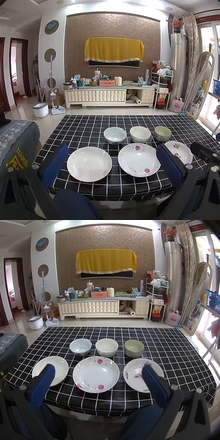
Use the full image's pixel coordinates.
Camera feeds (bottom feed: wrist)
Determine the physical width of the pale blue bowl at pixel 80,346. Looks like 11.2 cm.
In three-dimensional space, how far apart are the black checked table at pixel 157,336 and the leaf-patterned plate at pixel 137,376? Close to 38.4 cm.
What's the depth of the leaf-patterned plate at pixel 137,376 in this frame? About 39.4 cm from the camera.
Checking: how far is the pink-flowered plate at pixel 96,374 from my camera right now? The camera is 42.1 cm from the pink-flowered plate at pixel 96,374.
